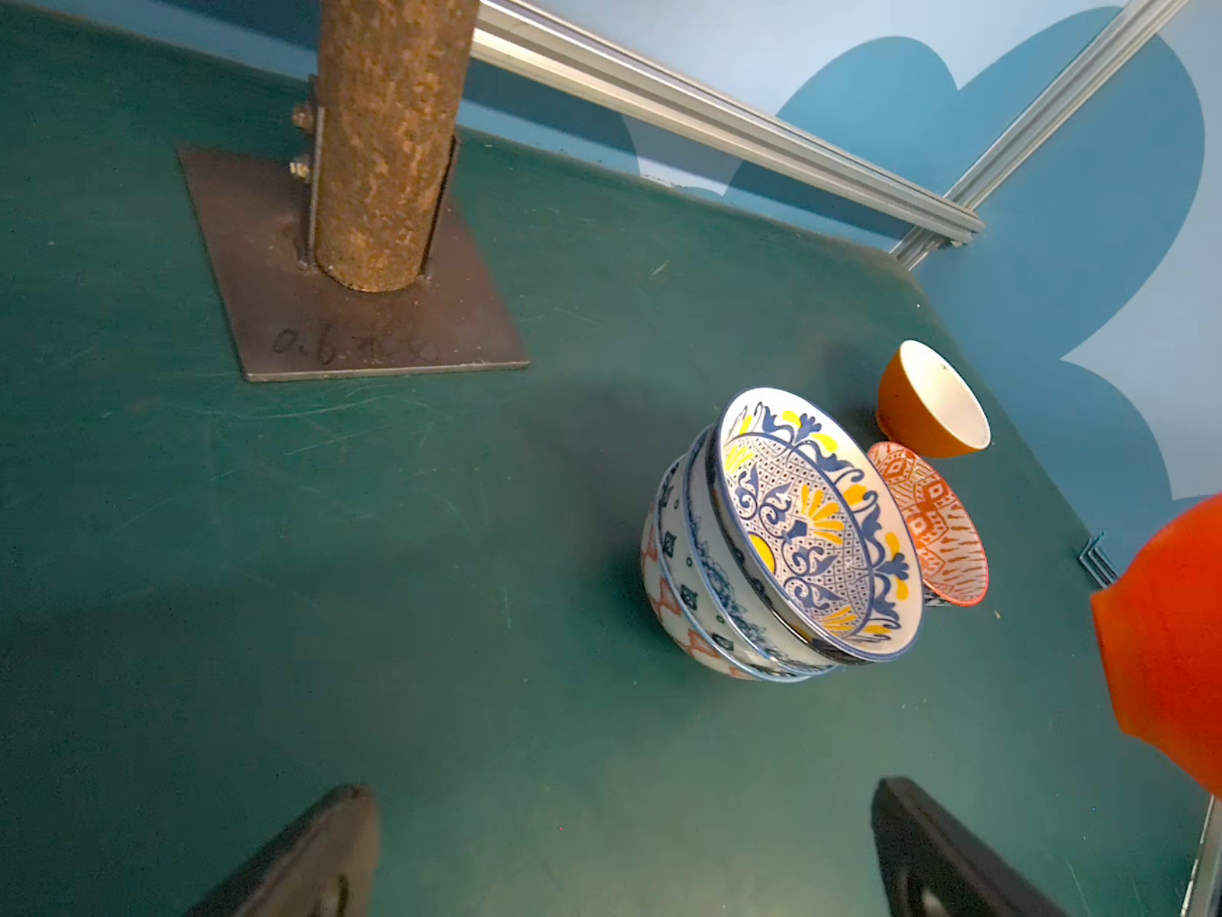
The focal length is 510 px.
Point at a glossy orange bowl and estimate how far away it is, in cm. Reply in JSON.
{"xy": [929, 412], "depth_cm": 42.5}
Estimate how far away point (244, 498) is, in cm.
20.0
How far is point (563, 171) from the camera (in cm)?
41.1
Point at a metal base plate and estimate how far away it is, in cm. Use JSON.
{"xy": [312, 329], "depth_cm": 24.2}
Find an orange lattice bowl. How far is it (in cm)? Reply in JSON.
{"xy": [944, 533], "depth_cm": 36.7}
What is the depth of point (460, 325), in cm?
28.5
